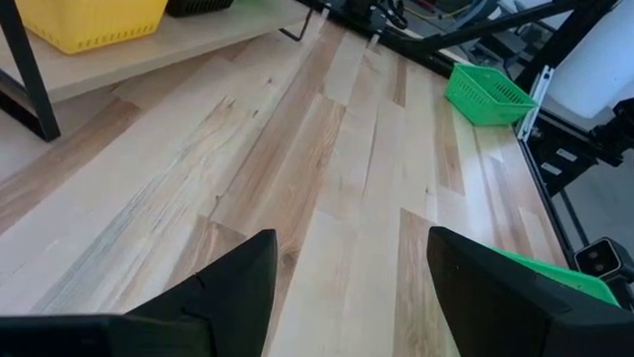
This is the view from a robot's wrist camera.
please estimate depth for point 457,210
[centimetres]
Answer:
42.4 centimetres
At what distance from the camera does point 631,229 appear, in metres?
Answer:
2.764 metres
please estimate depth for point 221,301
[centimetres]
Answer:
6.3 centimetres
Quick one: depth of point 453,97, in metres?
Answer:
0.646 metres
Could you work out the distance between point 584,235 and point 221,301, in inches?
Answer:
120.9 inches
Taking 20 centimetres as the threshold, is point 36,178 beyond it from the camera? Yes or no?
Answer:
yes
